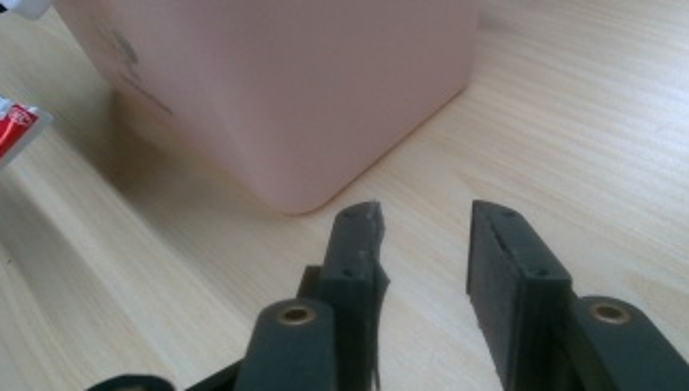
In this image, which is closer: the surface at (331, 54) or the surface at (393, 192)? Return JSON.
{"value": "surface at (331, 54)"}
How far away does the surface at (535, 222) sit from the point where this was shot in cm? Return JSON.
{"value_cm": 19.7}
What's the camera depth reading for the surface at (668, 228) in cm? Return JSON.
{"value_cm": 18.3}
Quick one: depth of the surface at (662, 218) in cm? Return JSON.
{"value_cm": 18.7}
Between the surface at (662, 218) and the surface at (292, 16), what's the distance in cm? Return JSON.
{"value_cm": 16.9}
